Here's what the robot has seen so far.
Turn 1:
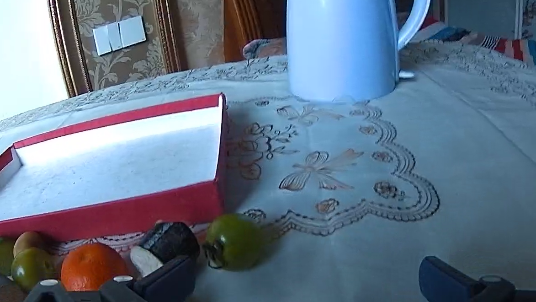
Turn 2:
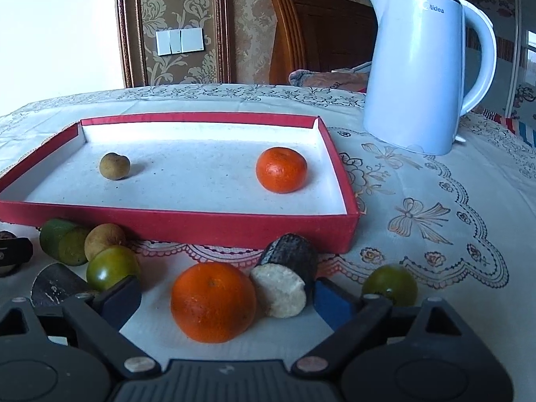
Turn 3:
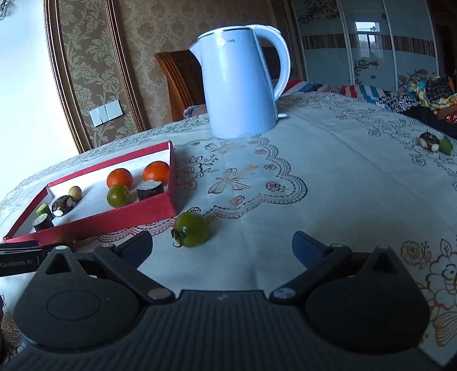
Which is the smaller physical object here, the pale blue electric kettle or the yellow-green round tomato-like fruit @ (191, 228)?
the yellow-green round tomato-like fruit
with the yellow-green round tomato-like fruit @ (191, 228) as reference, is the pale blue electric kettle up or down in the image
up
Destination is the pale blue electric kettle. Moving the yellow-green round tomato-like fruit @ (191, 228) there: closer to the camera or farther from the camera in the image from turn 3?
farther
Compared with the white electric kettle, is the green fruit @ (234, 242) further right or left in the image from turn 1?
left
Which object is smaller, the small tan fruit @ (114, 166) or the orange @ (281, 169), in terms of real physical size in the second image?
the small tan fruit
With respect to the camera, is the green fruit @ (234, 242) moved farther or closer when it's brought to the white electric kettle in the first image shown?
farther
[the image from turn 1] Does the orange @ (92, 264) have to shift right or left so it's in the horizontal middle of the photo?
right
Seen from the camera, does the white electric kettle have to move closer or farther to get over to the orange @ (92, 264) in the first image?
closer
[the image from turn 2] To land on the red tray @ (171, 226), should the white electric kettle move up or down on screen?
down
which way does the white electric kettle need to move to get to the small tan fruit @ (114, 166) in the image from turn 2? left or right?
left
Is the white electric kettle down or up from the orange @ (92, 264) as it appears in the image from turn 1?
up
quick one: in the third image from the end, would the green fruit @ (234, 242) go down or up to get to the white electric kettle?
up
